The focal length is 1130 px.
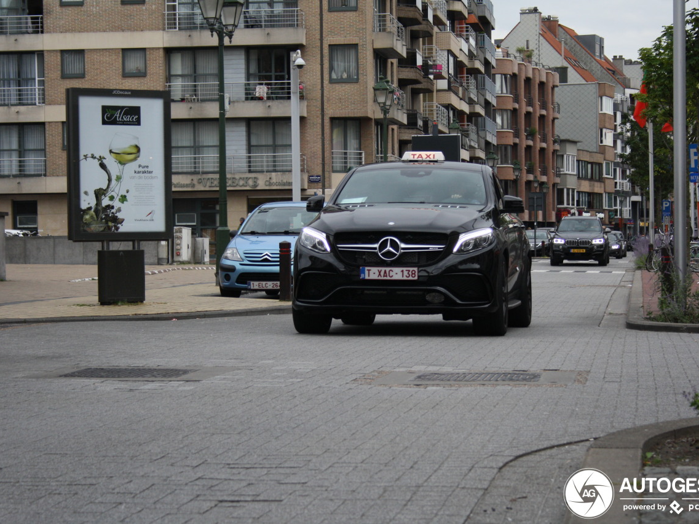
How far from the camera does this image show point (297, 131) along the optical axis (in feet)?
101

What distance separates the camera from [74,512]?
4.47m

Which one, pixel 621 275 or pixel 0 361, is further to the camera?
pixel 621 275

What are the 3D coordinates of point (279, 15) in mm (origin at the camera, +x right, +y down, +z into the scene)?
(-3553, -12499, 57356)

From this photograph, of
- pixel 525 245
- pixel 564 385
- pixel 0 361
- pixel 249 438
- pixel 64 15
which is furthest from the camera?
pixel 64 15

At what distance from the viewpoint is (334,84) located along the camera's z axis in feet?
187

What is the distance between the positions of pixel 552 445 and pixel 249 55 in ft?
177

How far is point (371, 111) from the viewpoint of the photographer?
57085mm

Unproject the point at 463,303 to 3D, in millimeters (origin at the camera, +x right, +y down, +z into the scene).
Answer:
(1154, 424, 11457)

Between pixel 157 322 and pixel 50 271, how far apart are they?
68.4 feet

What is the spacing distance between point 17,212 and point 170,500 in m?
57.9

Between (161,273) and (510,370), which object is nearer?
(510,370)

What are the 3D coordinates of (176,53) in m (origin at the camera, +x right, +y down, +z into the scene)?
(-8.91, -10.75, 58.23)

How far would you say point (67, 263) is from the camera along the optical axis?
4224cm

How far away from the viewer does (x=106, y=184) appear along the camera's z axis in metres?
16.7

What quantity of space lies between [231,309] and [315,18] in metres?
43.1

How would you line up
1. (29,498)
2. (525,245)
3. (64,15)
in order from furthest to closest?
(64,15) > (525,245) > (29,498)

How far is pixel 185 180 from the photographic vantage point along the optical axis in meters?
58.0

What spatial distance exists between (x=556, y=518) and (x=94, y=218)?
13.3m

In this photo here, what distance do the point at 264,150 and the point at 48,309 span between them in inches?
1654

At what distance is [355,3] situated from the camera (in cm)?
5728

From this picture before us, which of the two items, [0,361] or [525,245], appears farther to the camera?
[525,245]

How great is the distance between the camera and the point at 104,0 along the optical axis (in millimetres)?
57674
